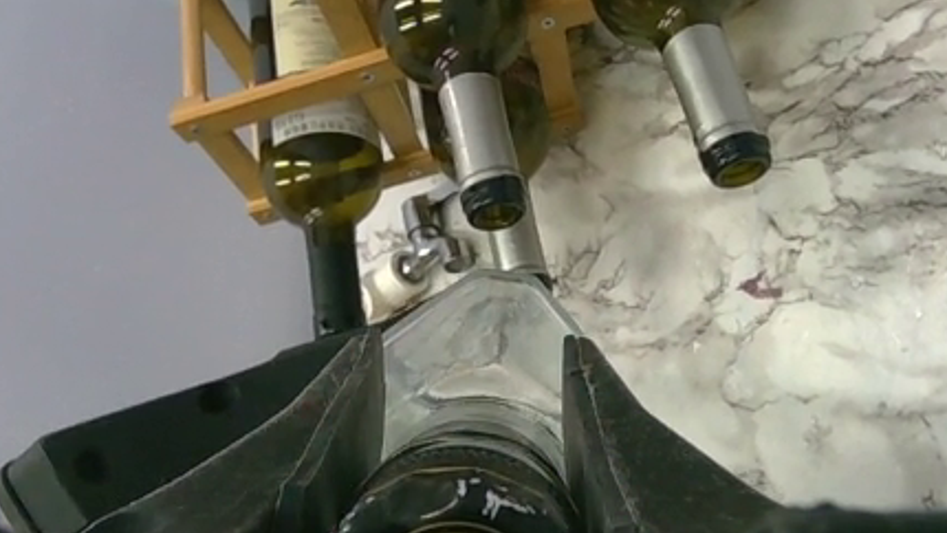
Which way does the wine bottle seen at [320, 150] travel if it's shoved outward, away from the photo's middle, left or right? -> Left.
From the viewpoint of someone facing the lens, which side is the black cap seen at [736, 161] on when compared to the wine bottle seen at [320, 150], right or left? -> Left.
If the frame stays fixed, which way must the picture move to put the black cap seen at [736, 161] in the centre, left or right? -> Left.
